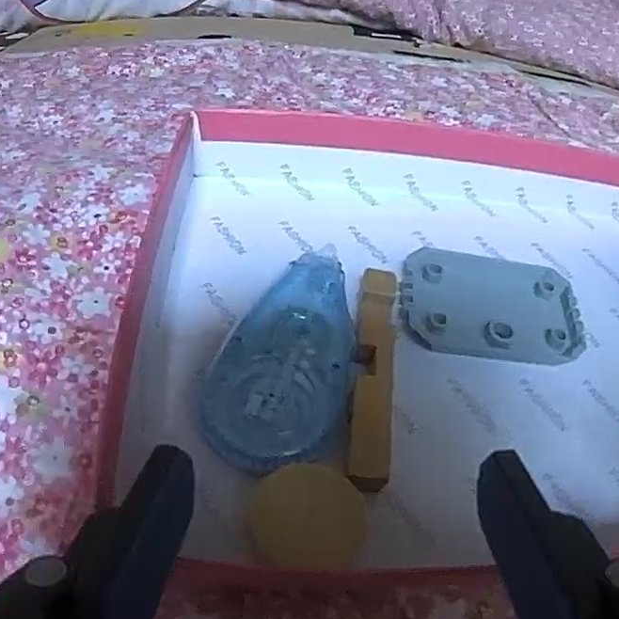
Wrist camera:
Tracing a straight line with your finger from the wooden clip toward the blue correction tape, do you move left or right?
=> left
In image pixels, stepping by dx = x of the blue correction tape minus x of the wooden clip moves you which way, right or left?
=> left
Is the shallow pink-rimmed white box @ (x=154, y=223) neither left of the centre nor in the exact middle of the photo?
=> no
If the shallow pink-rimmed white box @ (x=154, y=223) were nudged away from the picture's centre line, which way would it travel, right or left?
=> left
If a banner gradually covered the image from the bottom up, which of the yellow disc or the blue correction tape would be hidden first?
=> the yellow disc
